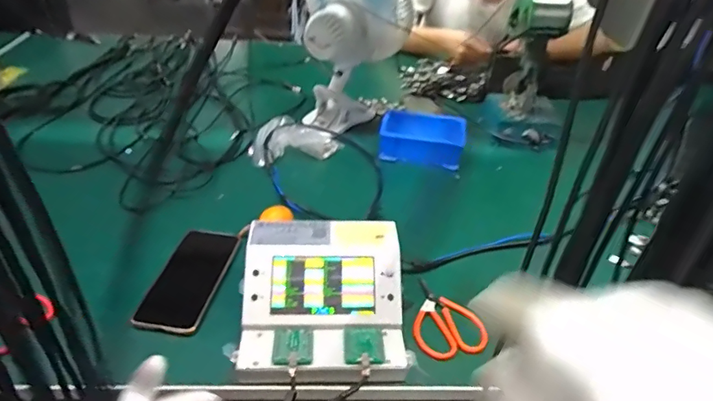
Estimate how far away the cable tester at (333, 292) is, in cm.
52.3
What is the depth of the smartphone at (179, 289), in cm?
59.5
